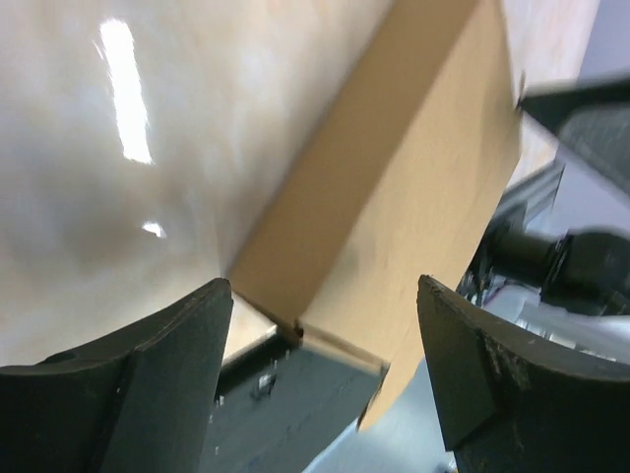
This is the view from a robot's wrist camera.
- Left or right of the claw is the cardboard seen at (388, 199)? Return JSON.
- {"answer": "right"}
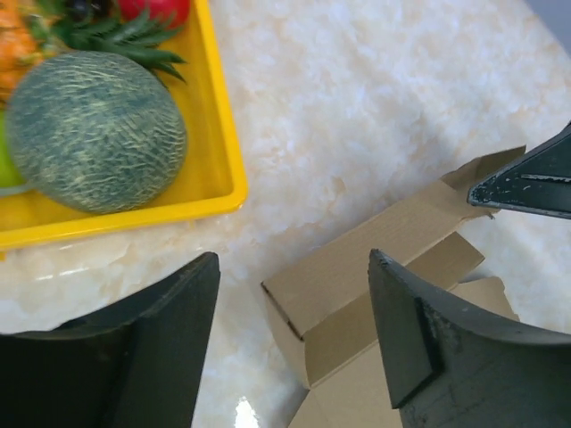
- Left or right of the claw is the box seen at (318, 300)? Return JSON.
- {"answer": "right"}
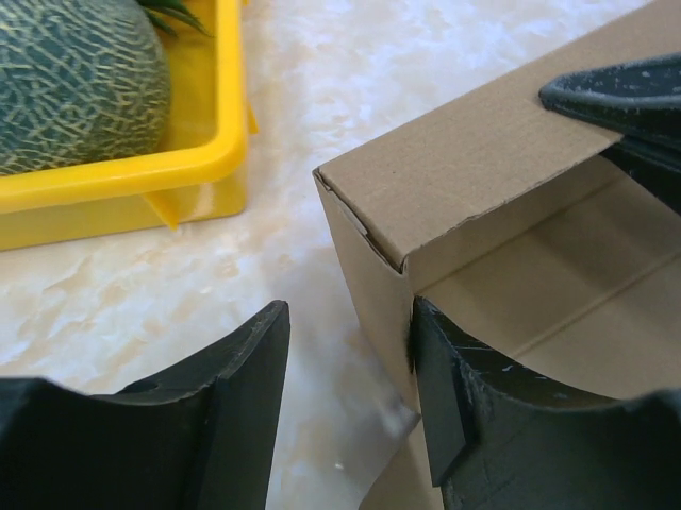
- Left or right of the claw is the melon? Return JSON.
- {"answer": "left"}
